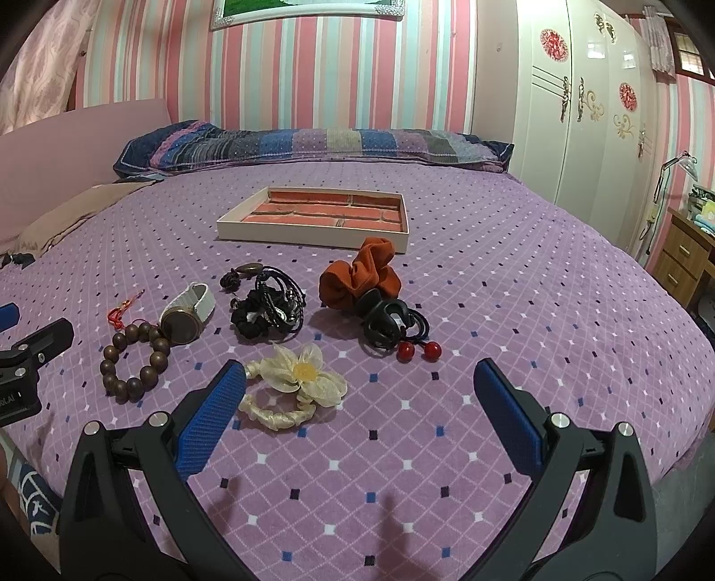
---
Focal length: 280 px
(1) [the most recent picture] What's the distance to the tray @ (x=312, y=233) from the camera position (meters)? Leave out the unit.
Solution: 0.431
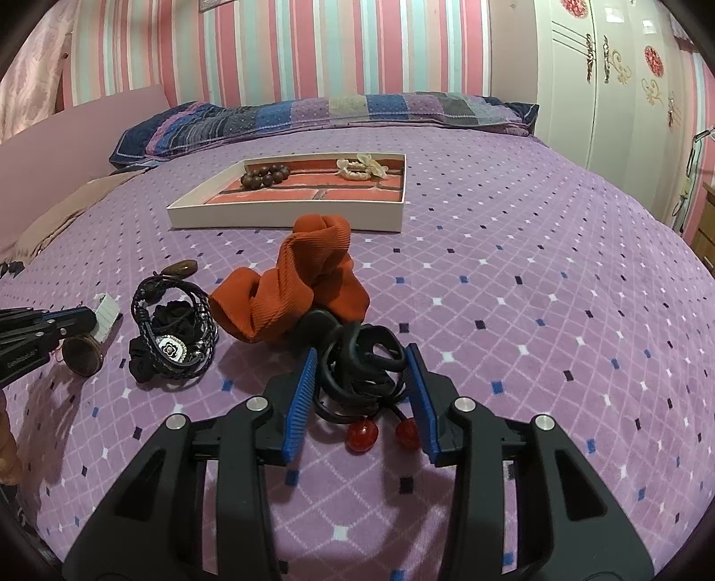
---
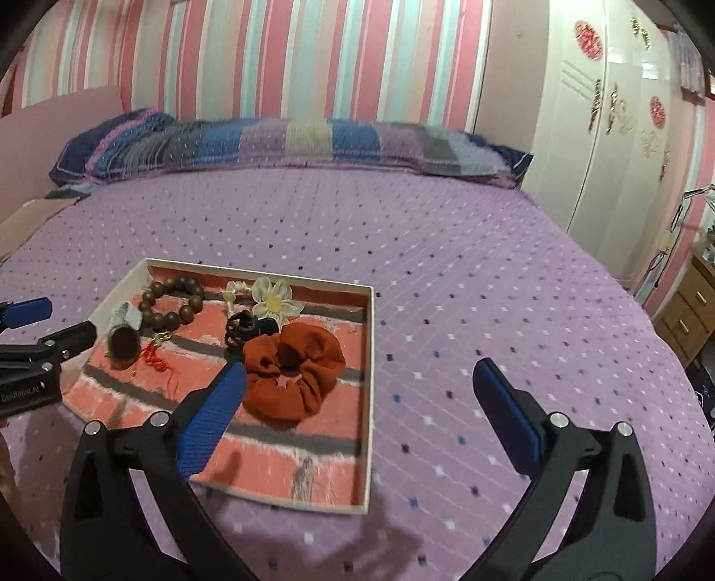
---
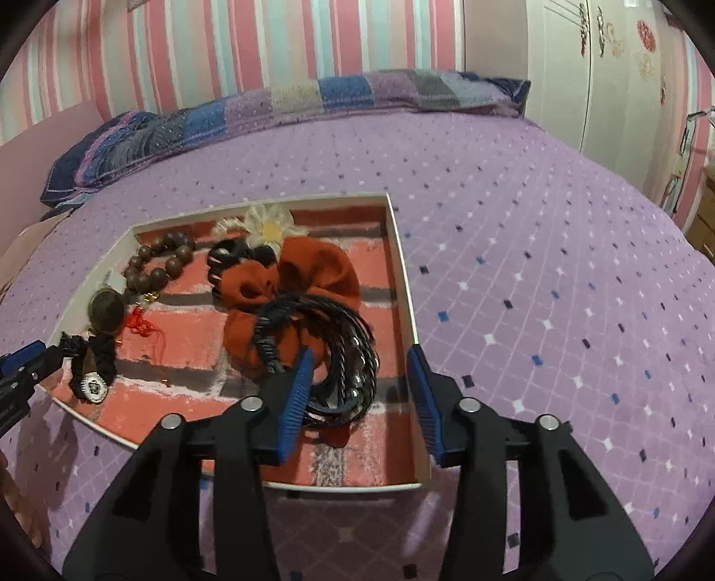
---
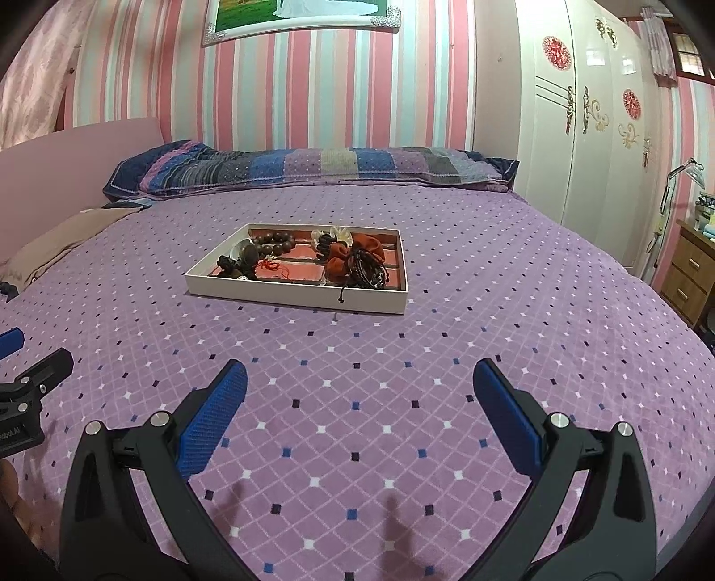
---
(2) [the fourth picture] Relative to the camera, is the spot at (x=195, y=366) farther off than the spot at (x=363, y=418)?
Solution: Yes.
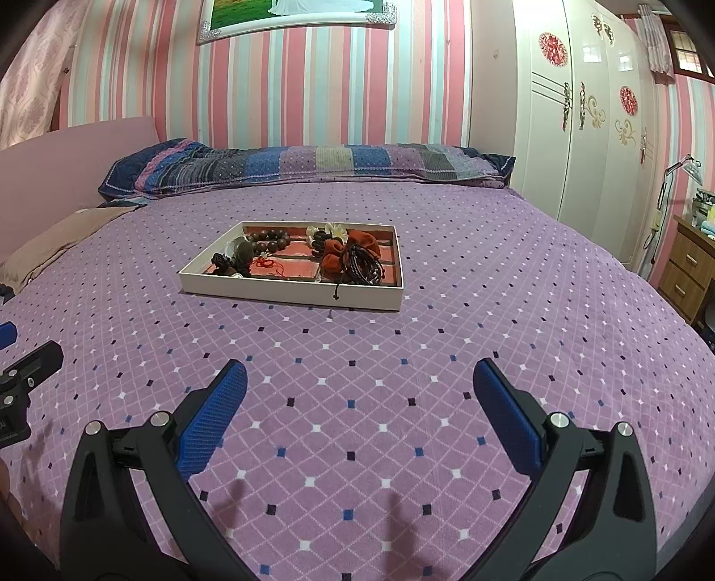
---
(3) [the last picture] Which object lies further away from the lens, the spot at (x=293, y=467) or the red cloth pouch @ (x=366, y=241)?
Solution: red cloth pouch @ (x=366, y=241)
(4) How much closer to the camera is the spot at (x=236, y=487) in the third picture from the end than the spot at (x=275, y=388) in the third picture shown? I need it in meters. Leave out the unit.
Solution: 0.157
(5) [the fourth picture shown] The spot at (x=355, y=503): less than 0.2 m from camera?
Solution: Yes.
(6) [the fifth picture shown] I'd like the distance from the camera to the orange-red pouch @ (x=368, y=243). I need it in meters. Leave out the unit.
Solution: 0.451
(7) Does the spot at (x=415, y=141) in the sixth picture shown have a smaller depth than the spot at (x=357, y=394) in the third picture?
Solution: No.
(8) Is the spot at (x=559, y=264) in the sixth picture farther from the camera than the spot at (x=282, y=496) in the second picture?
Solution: Yes.
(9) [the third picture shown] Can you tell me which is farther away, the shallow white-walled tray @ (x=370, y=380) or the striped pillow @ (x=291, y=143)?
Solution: striped pillow
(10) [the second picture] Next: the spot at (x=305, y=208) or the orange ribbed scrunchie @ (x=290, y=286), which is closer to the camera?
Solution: orange ribbed scrunchie @ (x=290, y=286)
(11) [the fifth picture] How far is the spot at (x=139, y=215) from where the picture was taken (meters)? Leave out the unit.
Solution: 0.863
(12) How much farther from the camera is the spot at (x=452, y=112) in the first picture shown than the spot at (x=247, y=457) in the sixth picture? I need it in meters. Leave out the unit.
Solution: 1.431
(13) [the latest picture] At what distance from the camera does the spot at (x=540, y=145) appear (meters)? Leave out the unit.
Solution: 1.087
